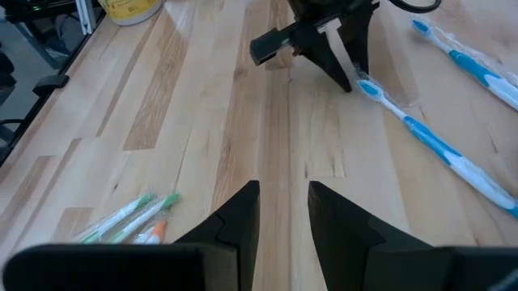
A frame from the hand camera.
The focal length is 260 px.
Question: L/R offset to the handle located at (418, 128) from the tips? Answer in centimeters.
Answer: Right by 14.2 cm.

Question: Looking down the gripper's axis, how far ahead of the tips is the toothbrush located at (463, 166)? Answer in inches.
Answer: Approx. 4.1 in.

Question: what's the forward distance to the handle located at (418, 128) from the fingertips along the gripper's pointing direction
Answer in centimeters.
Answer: Approx. 14.7 cm.

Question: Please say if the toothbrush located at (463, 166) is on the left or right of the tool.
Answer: Right.

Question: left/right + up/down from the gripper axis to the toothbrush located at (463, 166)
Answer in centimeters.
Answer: Right by 16.1 cm / down by 3.8 cm.

